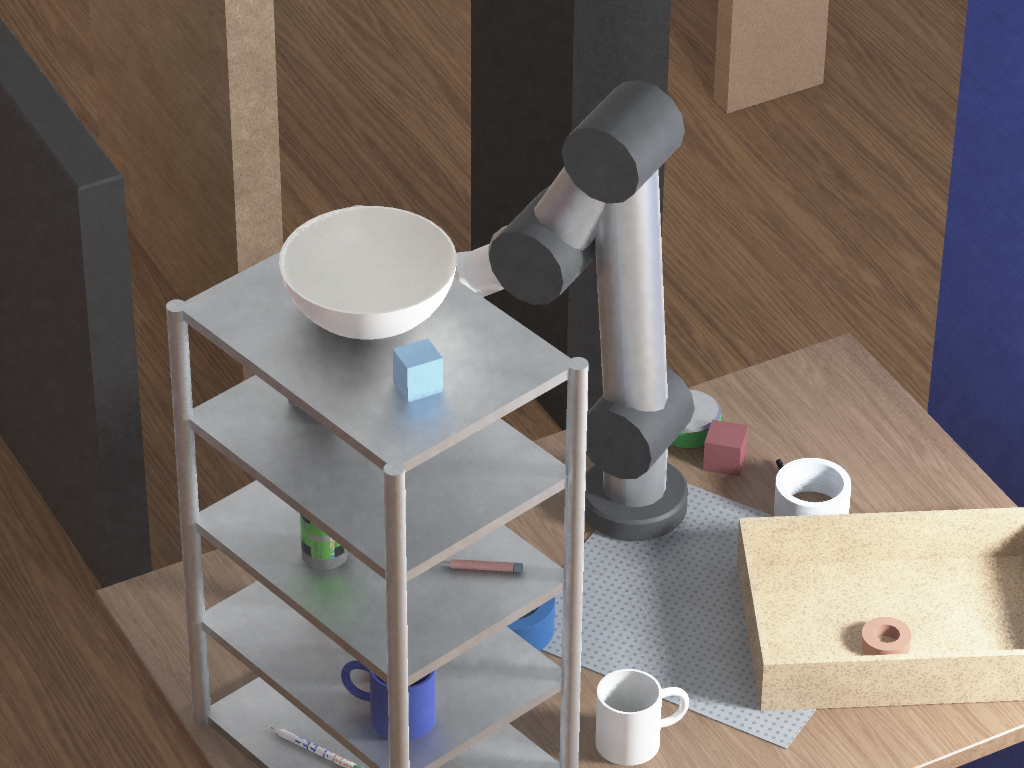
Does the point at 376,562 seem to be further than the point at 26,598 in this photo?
No

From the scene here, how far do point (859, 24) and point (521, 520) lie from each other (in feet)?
8.108

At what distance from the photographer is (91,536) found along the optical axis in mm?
5786

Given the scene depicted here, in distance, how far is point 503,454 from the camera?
13.626 ft

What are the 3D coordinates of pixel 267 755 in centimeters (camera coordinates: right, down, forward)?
(-28.4, 43.2, 443.6)

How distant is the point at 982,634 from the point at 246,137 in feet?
5.778

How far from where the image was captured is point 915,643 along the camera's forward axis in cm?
460.2

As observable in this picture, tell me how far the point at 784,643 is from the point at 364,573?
62.5 centimetres

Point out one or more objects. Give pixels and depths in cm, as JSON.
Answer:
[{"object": "block", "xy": [418, 370], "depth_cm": 396.3}]

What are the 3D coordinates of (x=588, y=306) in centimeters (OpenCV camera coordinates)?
(11.9, -12.1, 596.3)

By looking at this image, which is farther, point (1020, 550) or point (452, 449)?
point (1020, 550)

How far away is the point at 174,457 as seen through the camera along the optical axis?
606.1 cm

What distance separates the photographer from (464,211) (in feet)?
21.551

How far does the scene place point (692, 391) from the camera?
4.921m

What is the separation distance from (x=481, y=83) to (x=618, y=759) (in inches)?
70.71

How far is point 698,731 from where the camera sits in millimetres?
4491

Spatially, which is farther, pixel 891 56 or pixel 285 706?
pixel 891 56

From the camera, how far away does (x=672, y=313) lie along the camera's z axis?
250.17 inches
